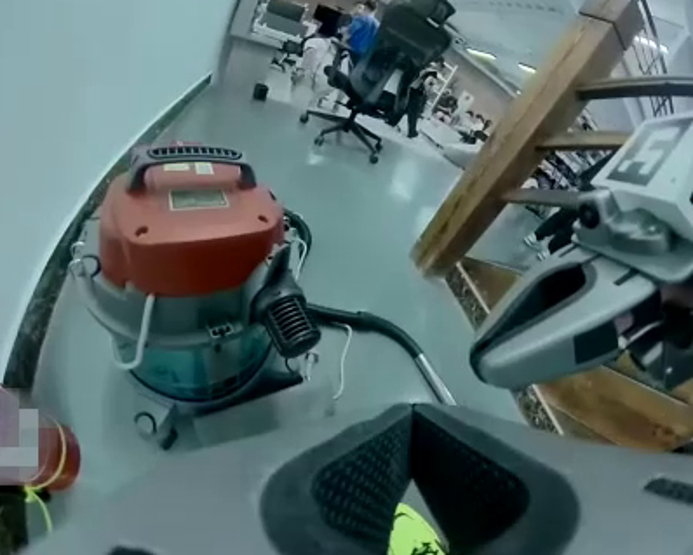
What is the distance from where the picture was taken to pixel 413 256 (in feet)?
3.79

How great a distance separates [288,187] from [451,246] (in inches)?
31.01

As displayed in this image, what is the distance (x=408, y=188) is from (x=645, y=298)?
73.05 inches

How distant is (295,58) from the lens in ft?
6.39

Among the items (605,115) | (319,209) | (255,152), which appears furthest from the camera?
(605,115)

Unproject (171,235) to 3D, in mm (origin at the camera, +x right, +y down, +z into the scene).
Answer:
(-161, -37, 228)

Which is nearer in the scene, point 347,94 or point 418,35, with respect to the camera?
point 418,35

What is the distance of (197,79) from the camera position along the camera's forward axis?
1486mm

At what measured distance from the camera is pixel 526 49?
2979 mm

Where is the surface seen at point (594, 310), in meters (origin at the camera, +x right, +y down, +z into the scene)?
(0.114, 0.016, 0.088)

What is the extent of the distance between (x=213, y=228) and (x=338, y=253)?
30.16 inches

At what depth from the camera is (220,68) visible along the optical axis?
1841 mm

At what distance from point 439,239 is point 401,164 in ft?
4.54

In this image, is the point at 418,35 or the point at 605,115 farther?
the point at 605,115

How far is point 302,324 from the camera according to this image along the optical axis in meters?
0.28

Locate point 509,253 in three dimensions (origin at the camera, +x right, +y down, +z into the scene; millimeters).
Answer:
(1274, -199, 1809)

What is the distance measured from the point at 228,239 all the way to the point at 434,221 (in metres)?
0.94

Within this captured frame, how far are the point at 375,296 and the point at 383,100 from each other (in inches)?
54.27

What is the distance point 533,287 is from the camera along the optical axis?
0.14 metres

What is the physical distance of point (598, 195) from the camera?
108 mm

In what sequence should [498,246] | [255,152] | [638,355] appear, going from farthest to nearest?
[498,246] → [255,152] → [638,355]

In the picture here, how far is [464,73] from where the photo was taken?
411.7 centimetres

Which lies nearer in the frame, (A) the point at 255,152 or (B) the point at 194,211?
(B) the point at 194,211
